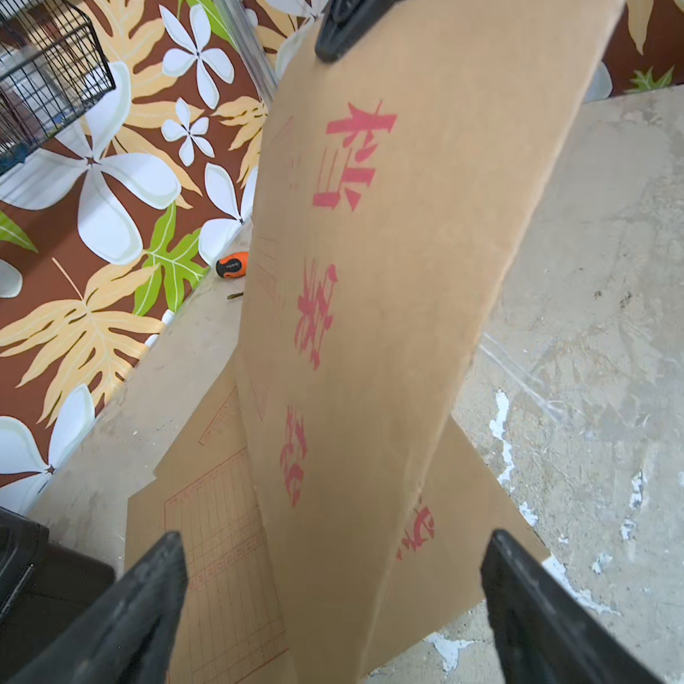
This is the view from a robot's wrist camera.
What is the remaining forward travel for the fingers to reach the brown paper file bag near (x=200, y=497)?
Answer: About 8.3 inches
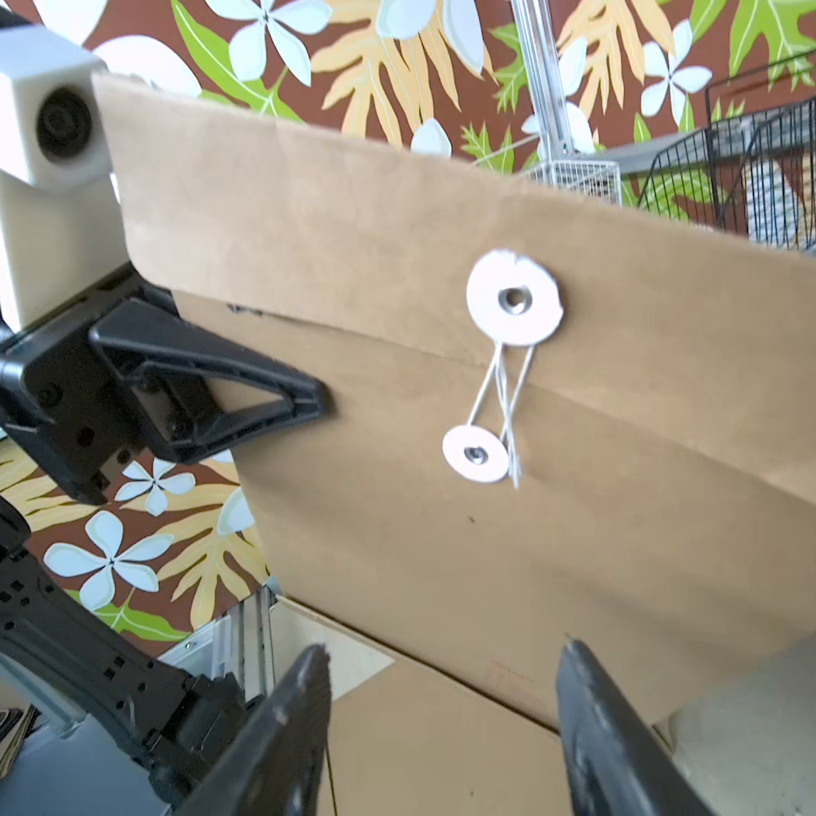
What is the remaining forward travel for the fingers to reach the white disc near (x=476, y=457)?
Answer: About 2.9 inches
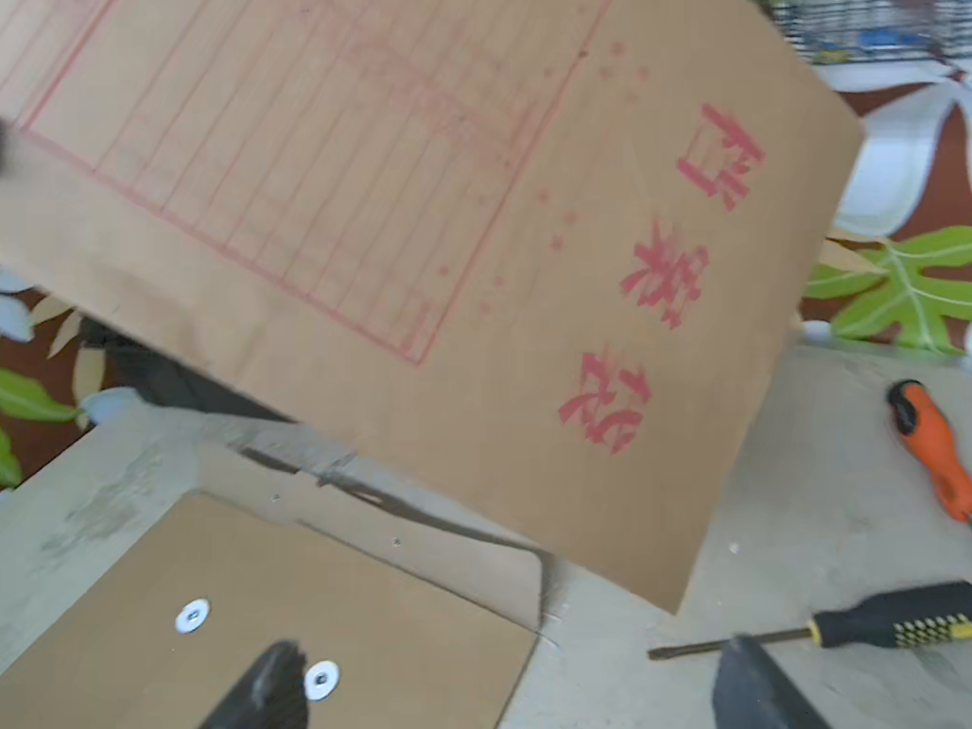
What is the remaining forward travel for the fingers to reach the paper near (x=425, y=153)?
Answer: About 6.0 inches
